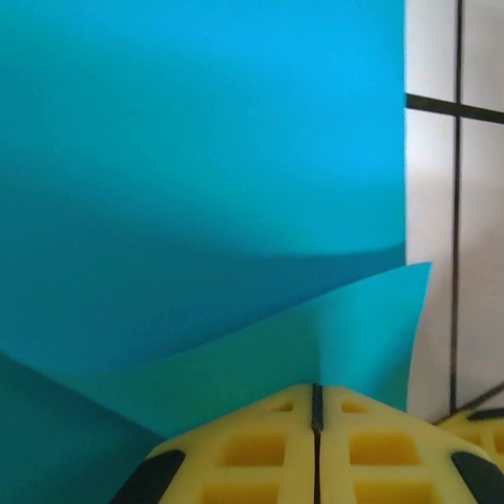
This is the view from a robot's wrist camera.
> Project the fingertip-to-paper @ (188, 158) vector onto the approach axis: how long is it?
0.7 centimetres
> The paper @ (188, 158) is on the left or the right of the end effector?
left
